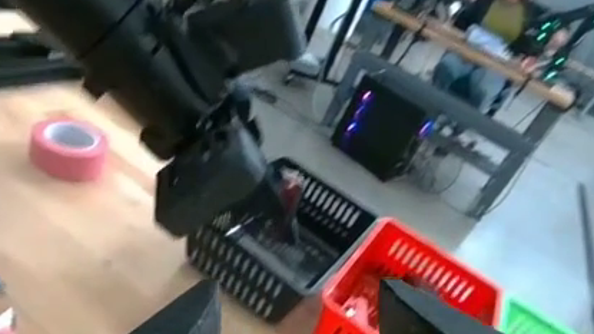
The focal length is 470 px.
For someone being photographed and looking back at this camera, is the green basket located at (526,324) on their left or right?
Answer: left
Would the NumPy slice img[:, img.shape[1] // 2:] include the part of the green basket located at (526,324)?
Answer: yes
